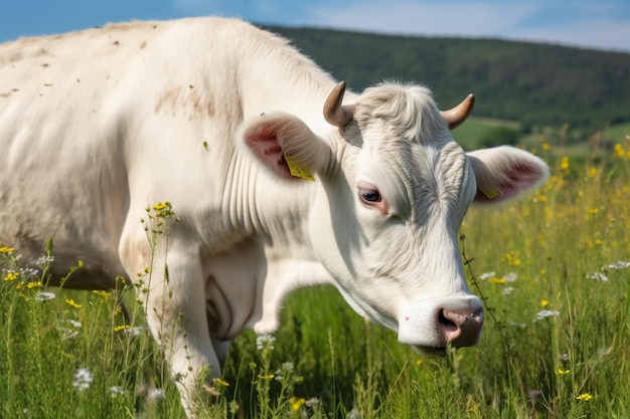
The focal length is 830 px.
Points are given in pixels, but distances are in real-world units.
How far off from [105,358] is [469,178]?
207 cm

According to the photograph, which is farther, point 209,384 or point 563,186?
point 563,186

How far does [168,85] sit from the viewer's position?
5094mm

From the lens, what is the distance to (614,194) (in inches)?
367

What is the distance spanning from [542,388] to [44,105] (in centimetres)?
357

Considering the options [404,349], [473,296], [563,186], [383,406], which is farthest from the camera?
[563,186]

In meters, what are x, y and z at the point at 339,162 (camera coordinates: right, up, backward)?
(0.13, 0.26, -4.49)

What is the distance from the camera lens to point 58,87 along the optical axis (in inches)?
215

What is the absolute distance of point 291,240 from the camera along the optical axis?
16.7ft

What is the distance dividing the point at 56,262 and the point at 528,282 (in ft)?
11.5

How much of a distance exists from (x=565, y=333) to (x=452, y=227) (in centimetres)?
87

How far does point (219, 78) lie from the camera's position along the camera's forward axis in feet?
16.8

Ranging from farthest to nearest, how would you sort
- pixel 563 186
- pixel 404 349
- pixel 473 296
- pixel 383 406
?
pixel 563 186 > pixel 404 349 > pixel 383 406 > pixel 473 296

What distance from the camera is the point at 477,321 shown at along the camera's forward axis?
3.86 meters

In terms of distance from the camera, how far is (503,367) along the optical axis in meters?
4.97

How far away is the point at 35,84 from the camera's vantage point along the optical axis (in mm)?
5562

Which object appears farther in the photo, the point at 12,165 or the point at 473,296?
the point at 12,165

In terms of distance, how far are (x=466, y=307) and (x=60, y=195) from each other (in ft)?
9.07

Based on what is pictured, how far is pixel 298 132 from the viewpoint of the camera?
437cm

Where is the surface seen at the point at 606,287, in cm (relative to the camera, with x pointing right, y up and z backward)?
(200, -54, -571)

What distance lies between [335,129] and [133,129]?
53.5 inches

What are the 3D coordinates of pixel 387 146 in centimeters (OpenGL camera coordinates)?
(38, 33, -430)
